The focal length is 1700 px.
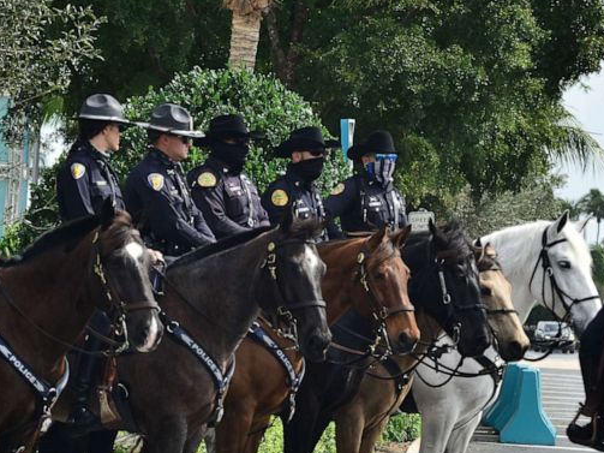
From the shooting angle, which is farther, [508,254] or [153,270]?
[508,254]

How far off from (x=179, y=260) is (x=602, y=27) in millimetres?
26662

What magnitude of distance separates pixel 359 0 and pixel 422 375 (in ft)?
65.7

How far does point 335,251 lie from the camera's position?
36.7 feet

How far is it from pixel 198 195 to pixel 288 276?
2.24m

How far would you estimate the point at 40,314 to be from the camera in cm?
965

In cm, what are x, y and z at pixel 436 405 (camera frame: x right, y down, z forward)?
(98, 131, 1241)

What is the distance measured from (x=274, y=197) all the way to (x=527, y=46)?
69.4 ft

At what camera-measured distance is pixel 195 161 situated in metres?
15.7

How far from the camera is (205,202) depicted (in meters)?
12.0

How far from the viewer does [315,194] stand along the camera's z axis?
12.6 meters

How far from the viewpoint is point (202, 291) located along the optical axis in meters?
10.3

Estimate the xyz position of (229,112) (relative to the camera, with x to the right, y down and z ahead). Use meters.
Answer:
(-0.68, -1.08, 16.12)

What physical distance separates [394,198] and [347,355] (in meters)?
2.14

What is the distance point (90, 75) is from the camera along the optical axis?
3303 centimetres

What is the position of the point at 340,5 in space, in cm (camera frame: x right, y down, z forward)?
(72, -413, 3209)

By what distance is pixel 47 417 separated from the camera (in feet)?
31.7

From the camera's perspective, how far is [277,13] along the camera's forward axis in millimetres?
32610

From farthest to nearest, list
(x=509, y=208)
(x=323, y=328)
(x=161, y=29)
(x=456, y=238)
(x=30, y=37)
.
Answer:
(x=509, y=208)
(x=161, y=29)
(x=30, y=37)
(x=456, y=238)
(x=323, y=328)

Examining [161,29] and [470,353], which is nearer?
[470,353]

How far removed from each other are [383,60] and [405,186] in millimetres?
3033

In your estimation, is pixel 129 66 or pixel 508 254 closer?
pixel 508 254

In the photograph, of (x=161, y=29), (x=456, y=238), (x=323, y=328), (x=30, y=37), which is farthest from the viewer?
(x=161, y=29)
